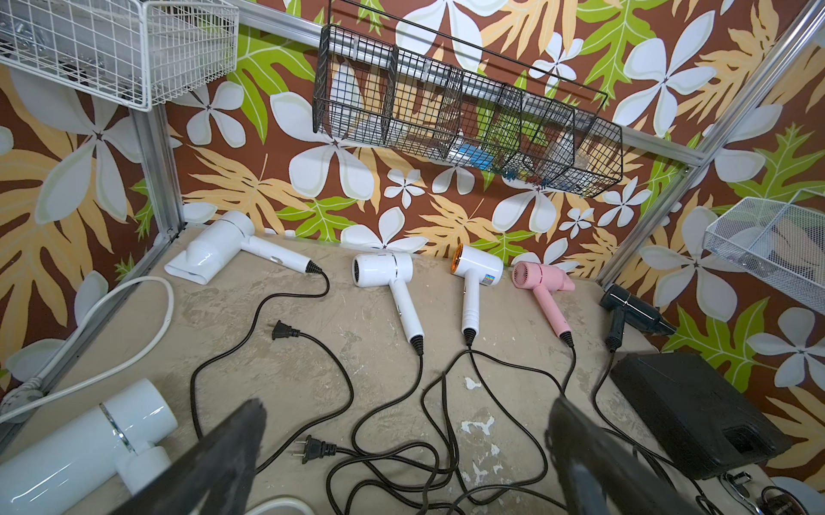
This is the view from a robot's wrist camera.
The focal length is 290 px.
- wrist-cam fingertip alignment to the black plug at (316, 449): 11.5 cm to the left; 27.6 cm down
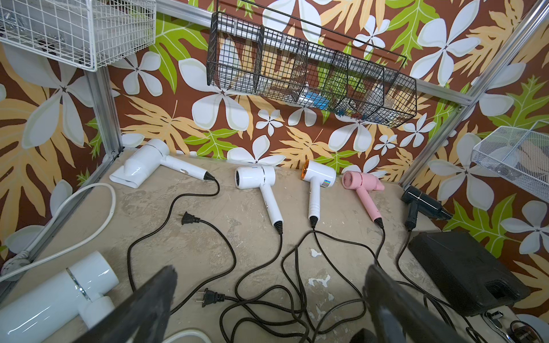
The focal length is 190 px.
- wrist-cam fingertip alignment to the black plug at (212, 297): 11.1 cm to the left; 27.3 cm down
